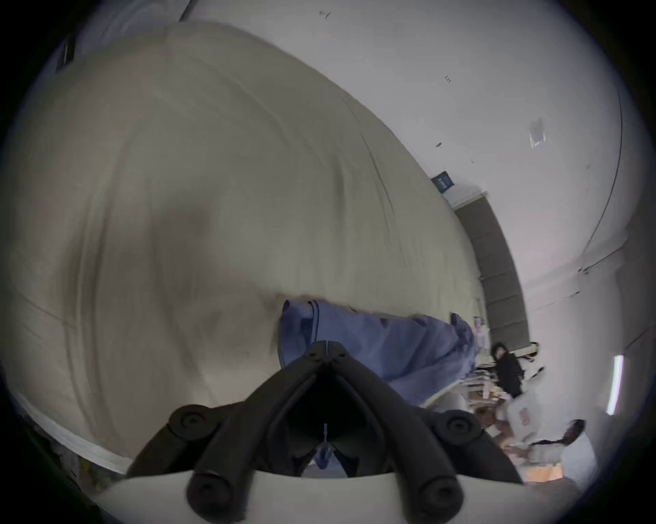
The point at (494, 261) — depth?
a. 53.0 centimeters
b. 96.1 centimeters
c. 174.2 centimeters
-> b
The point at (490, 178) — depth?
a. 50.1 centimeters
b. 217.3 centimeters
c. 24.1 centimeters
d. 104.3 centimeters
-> d
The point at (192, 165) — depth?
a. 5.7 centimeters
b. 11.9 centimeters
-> b
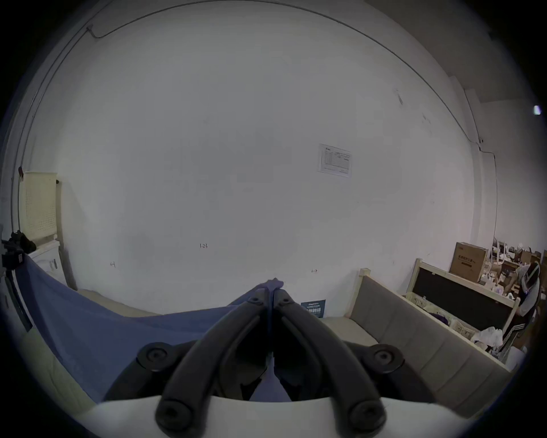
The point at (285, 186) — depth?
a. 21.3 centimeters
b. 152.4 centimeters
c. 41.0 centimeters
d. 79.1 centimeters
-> d
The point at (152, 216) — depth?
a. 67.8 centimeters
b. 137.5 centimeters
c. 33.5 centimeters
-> a
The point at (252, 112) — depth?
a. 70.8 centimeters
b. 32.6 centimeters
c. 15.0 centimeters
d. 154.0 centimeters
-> a
